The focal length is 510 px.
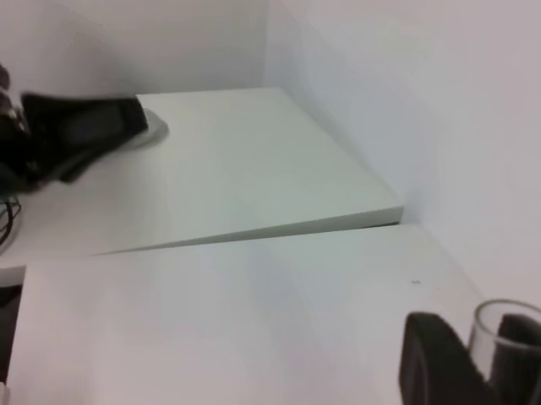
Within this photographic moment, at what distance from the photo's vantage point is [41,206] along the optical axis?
0.885 m

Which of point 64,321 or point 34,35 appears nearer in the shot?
point 64,321

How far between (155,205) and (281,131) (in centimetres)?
41.0

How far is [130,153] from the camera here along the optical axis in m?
1.062

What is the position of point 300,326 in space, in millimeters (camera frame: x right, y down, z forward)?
(51, 140, 663)

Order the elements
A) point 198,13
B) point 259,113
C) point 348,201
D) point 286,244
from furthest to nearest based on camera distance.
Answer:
point 198,13 → point 259,113 → point 348,201 → point 286,244

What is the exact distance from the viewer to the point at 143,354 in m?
0.612

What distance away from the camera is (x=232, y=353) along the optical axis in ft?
2.033

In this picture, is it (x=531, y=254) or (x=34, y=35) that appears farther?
(x=34, y=35)

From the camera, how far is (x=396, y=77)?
2.920 feet

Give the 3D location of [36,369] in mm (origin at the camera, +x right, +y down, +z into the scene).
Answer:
(-254, 172, 586)

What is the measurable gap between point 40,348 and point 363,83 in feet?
2.413

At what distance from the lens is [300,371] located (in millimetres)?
604

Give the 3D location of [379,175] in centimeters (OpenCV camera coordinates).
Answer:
(22.9, -8.1, 99.9)

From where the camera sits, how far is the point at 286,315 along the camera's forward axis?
0.678 meters

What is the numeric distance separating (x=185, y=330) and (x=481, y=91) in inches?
19.68

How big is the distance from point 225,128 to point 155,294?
0.581 metres

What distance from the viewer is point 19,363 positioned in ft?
1.941

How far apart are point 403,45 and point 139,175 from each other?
1.737 ft

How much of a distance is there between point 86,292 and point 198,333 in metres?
0.171

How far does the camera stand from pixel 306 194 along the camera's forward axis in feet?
3.145

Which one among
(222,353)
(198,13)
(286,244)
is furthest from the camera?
(198,13)

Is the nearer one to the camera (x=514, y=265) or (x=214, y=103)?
(x=514, y=265)
